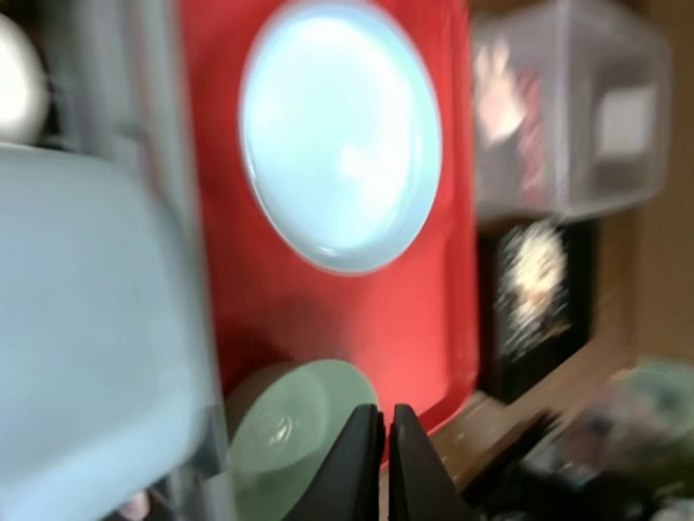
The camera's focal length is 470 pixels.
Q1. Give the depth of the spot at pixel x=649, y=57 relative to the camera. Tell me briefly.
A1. The range from the camera to the spot at pixel x=649, y=57 is 55.4 cm.

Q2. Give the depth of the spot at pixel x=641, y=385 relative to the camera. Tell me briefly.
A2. The range from the camera to the spot at pixel x=641, y=385 is 197.3 cm.

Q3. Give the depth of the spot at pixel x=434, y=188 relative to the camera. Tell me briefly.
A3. The range from the camera to the spot at pixel x=434, y=188 is 39.1 cm.

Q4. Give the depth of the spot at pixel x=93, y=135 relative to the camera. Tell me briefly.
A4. The range from the camera to the spot at pixel x=93, y=135 is 20.9 cm.

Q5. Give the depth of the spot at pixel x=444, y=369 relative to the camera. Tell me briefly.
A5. The range from the camera to the spot at pixel x=444, y=369 is 45.2 cm.

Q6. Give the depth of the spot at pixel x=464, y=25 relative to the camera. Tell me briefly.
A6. The range from the camera to the spot at pixel x=464, y=25 is 40.8 cm.

